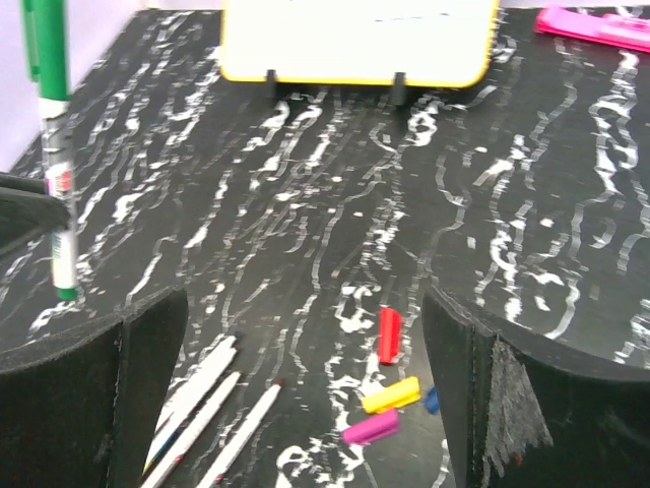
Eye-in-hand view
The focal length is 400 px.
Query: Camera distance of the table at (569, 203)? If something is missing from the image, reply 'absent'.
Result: ~314mm.
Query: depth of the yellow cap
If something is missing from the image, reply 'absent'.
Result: ~280mm.
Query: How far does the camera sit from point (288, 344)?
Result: ~331mm.
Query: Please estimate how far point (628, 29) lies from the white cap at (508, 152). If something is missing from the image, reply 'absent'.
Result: absent
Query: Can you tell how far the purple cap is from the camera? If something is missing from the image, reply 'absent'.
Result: ~275mm.
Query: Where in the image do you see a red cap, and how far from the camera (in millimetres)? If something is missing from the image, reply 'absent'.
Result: (388, 333), 300mm
